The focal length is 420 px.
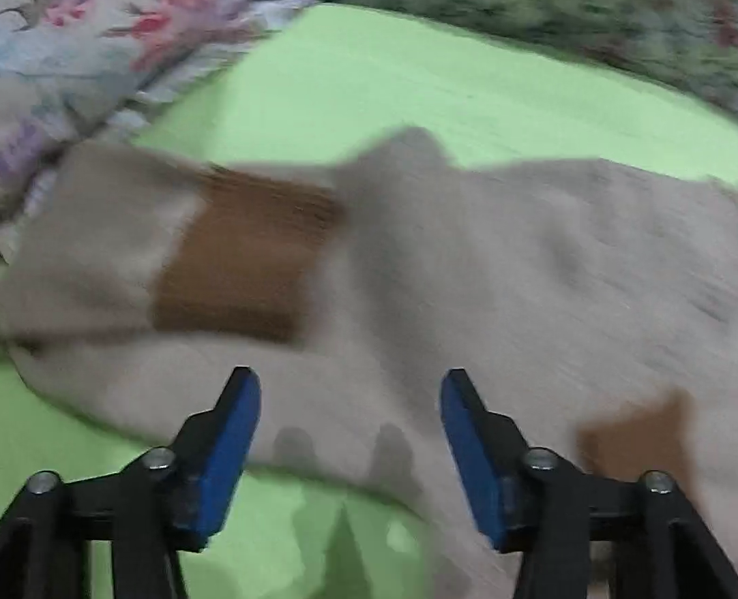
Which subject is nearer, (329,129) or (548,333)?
(548,333)

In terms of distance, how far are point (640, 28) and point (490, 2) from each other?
0.466 feet

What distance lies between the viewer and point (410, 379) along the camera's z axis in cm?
16.2

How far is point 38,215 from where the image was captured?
17.2cm

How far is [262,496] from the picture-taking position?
0.473 ft

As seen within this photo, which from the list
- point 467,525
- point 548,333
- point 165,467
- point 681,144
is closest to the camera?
point 165,467

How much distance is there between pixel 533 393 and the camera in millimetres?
168

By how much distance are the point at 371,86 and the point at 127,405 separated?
0.223 meters

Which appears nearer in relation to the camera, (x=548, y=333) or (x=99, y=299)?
(x=99, y=299)

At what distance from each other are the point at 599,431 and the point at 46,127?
12.75 inches

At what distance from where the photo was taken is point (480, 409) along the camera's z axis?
0.097 meters

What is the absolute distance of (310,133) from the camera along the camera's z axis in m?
0.222

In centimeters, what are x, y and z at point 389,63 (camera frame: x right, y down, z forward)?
(1.5, -15.6, 25.0)

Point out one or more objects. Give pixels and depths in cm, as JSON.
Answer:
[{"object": "beige garment", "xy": [528, 289], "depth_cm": 19.1}, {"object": "green sheet", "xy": [427, 83], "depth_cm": 24.5}]

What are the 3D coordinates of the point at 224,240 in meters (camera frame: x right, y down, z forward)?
(-0.063, -0.025, 0.177)

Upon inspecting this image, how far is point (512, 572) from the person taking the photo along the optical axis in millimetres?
126

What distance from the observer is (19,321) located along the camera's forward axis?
0.479 ft
